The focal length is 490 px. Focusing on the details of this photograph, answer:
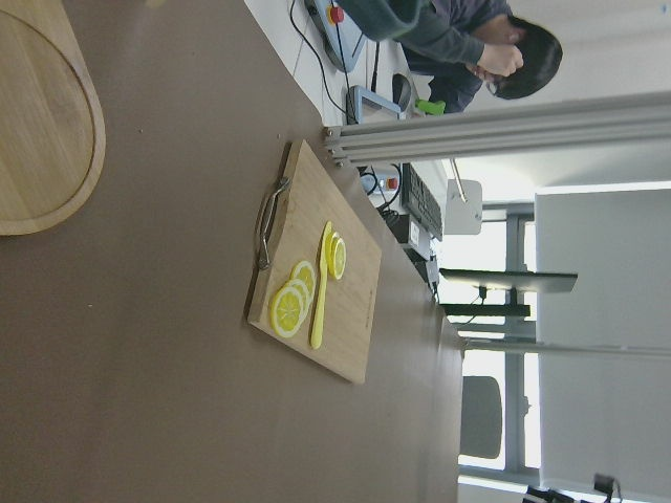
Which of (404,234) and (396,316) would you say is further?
(404,234)

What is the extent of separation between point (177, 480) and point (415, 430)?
2.573ft

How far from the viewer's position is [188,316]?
1.420 ft

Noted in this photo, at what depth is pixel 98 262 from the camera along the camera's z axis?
34.8cm

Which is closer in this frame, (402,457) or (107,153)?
(107,153)

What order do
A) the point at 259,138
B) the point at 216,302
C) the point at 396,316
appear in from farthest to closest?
the point at 396,316 > the point at 259,138 > the point at 216,302

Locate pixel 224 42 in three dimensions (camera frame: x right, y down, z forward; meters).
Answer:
(-0.110, -0.210, 0.483)

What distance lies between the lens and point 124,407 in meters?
0.367

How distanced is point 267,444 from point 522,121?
476mm

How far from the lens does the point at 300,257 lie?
23.10 inches

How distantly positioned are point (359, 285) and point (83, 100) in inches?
19.95

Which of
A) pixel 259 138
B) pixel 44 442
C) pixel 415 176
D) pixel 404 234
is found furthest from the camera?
pixel 415 176

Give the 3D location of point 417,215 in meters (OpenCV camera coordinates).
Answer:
(0.251, -0.117, 1.486)

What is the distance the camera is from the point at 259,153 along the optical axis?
540mm

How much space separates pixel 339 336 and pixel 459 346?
3.345ft

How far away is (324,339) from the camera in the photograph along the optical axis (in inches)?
25.40

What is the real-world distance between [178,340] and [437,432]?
41.84 inches

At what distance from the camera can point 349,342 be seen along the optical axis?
28.56 inches

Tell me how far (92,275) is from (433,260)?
130.6cm

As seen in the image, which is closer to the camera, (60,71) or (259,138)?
(60,71)

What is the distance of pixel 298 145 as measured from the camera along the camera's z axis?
1.959 ft

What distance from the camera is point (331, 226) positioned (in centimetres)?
66.5

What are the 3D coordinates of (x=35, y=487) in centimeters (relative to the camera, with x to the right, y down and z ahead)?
(-18.8, 14.7, 30.3)
